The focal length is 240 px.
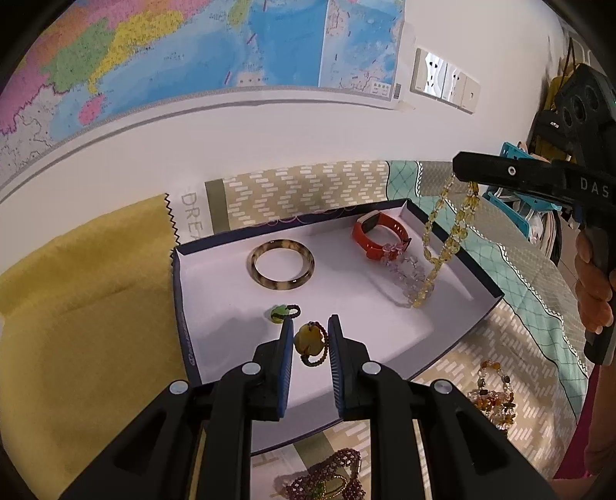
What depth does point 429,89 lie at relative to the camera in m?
0.294

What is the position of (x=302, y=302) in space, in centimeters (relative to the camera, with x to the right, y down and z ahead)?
(-0.6, 3.2, 20.4)

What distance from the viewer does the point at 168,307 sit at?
188 mm

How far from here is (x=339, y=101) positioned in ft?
0.873

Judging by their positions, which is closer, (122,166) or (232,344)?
(232,344)

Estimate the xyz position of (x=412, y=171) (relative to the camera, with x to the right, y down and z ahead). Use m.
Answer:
(0.198, -0.180, 0.393)

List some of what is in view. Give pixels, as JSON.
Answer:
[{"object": "orange silicone watch band", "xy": [379, 235]}, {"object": "dark red bead cord", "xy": [313, 477]}]

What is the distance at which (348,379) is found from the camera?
7.6 centimetres

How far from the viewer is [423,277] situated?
0.238m

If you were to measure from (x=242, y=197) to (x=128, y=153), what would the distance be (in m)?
0.158

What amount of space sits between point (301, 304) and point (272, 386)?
131 mm

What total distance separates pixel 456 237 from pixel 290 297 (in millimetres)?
145

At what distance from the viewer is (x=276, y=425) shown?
0.436 feet

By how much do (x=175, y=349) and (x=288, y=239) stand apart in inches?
6.20

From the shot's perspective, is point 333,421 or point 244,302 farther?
point 244,302

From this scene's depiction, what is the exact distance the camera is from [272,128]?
259mm

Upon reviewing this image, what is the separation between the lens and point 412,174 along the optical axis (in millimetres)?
396

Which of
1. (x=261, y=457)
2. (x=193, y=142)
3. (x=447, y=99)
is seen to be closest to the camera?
(x=261, y=457)
